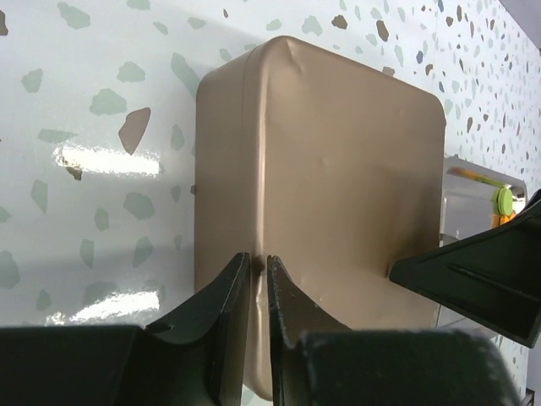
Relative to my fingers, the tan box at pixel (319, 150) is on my right.
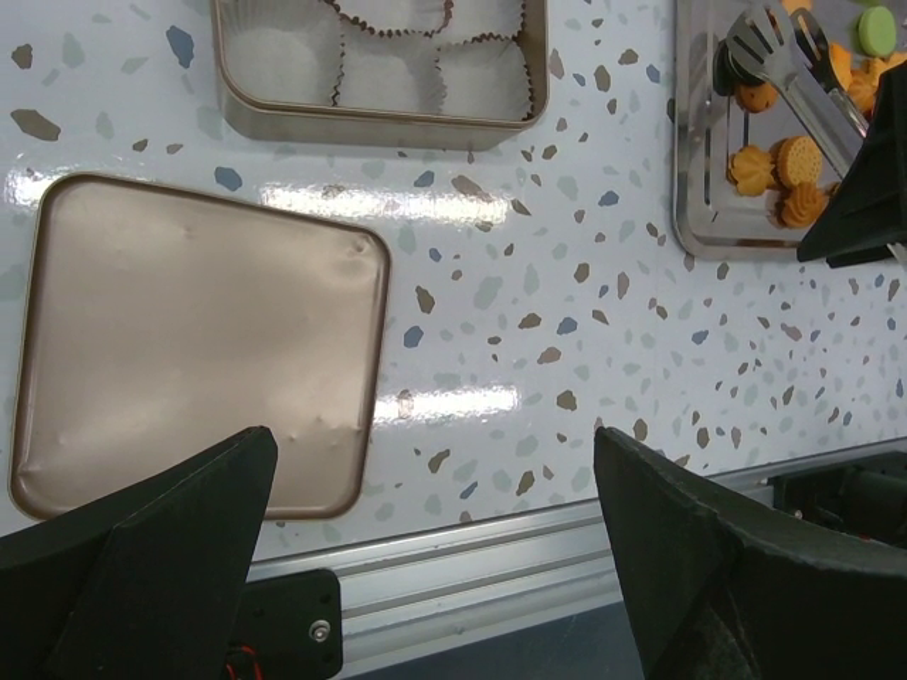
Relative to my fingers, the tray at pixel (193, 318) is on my left.
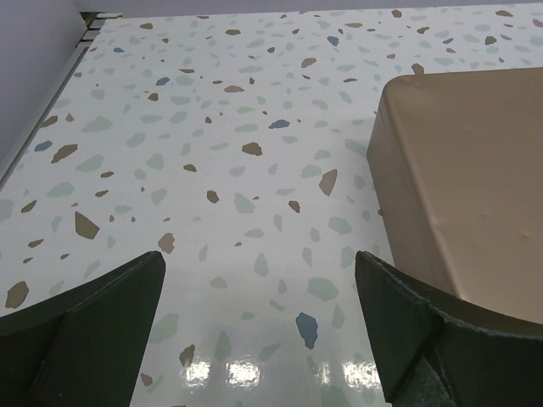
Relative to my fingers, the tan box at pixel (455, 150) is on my right.
